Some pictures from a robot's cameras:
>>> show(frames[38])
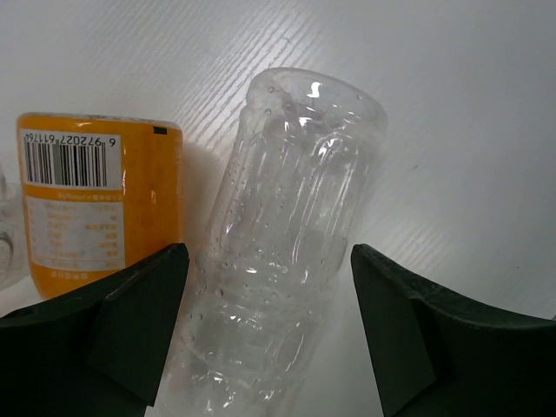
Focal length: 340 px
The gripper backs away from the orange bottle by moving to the right.
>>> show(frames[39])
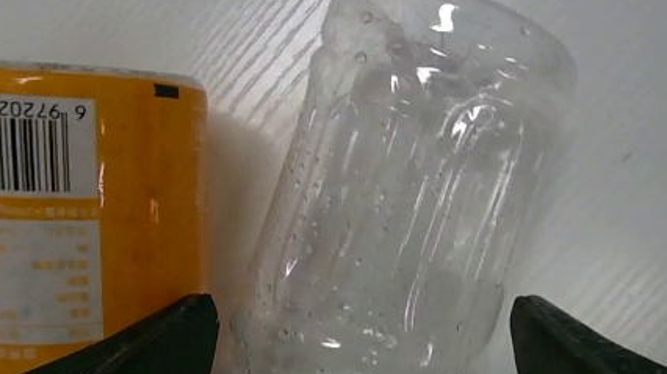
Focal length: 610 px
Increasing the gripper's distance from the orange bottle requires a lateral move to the right.
